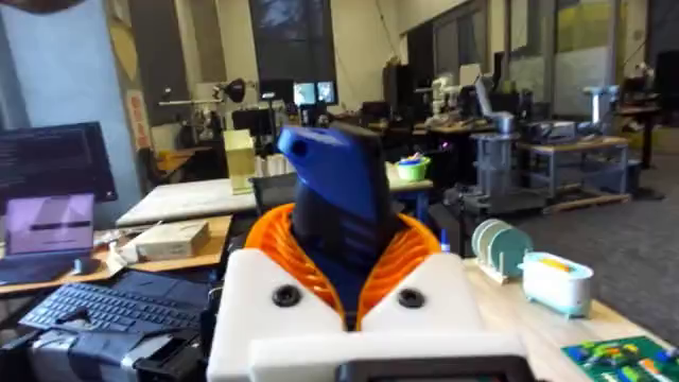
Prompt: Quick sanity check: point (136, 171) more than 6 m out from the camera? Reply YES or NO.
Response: NO.

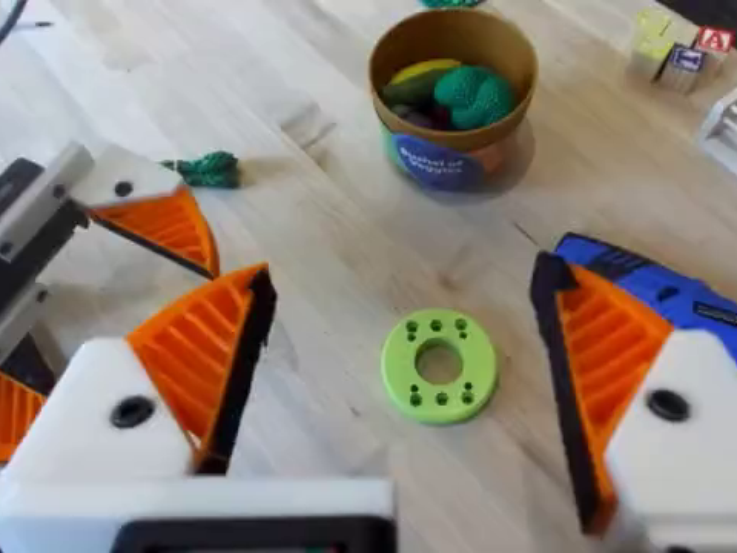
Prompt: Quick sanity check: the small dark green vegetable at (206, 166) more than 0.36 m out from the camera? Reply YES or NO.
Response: YES.

